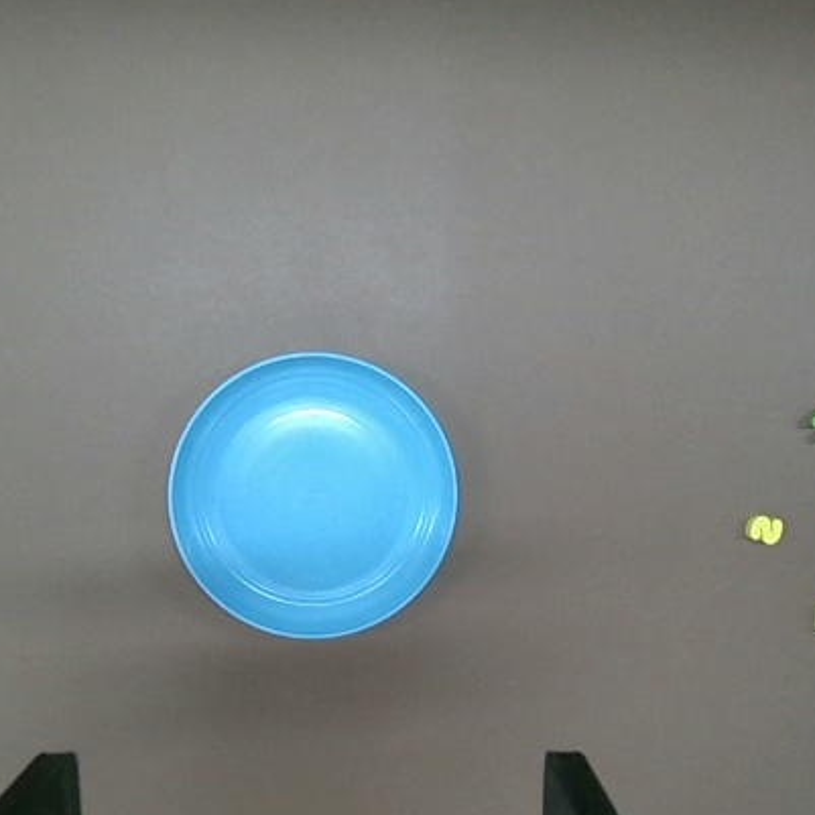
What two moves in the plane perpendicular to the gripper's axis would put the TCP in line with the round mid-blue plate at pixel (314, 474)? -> left 0.026 metres, up 0.026 metres
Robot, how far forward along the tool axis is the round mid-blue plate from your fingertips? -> 0.395 metres
